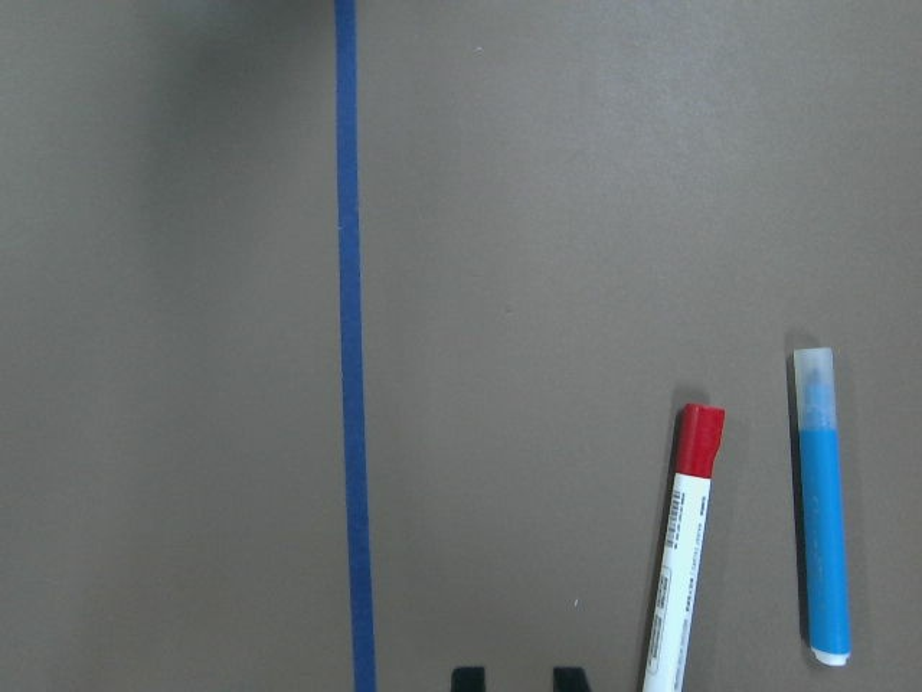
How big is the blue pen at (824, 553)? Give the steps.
Real span: about 13.2 cm
Opposite edges: (813, 349), (831, 665)
Apparent span = sqrt((831 - 813)^2 + (665 - 349)^2) = 317 px
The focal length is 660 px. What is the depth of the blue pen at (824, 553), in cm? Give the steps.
Depth = focal length * real span / apparent span = 660 * 13.2 / 317 = 27.5 cm
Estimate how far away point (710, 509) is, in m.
0.30
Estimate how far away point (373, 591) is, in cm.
30.3
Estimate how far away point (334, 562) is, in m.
0.30
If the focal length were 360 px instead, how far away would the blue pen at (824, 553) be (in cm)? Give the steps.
Depth = focal length * real span / apparent span = 360 * 13.2 / 317 = 15.0 cm
